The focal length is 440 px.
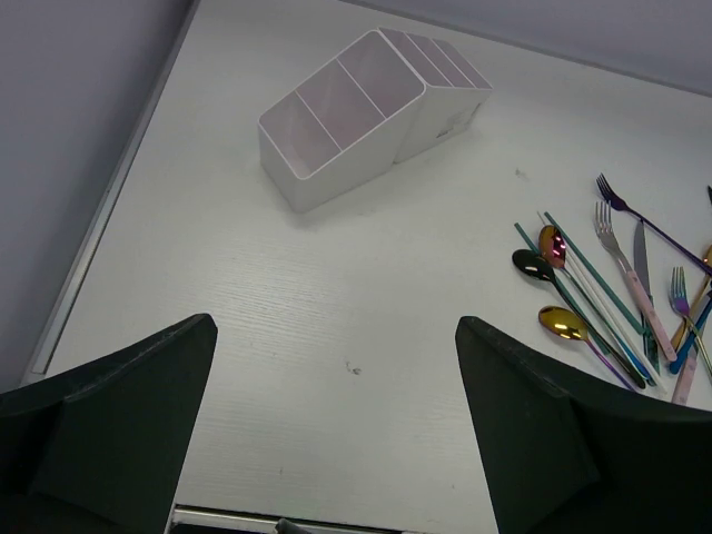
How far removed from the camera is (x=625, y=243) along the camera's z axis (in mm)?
570

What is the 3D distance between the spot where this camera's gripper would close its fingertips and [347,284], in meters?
0.330

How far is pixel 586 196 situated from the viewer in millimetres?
590

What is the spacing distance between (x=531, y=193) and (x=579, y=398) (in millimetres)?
554

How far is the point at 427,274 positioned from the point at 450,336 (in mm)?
76

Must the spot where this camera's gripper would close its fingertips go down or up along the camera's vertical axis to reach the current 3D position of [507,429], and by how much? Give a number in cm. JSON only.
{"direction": "down", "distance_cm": 2.0}

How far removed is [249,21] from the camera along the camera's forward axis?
61.4 cm

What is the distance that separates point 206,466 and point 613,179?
629 mm

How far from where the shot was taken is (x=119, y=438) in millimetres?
89

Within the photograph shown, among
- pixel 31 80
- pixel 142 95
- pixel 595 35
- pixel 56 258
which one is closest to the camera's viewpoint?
pixel 31 80

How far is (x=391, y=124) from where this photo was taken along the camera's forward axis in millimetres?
444

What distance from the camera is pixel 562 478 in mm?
76

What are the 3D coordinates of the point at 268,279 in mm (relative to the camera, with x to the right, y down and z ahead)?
(-89, 7, 466)

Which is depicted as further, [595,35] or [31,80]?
[595,35]

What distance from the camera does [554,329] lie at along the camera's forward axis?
48.7cm

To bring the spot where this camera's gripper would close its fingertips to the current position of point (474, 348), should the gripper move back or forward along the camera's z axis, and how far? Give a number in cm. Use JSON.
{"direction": "back", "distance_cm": 2.0}

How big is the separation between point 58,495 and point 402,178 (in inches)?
20.28

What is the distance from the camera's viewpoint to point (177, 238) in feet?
1.532

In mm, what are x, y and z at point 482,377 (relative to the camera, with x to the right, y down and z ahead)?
(37, 29, 122)

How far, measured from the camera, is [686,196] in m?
0.623

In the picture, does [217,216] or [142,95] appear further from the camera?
[142,95]

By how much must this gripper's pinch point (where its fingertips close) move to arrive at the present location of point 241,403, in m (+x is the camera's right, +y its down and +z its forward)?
(-0.099, 0.107, 0.263)

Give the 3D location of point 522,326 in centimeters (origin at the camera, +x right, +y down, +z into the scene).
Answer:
(19.5, 6.1, 49.6)

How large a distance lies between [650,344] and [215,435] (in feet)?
1.630

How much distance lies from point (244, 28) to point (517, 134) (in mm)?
415

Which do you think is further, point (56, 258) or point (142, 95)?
point (142, 95)

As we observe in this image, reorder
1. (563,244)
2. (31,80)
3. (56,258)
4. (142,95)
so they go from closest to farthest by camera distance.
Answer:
(31,80) < (56,258) < (563,244) < (142,95)
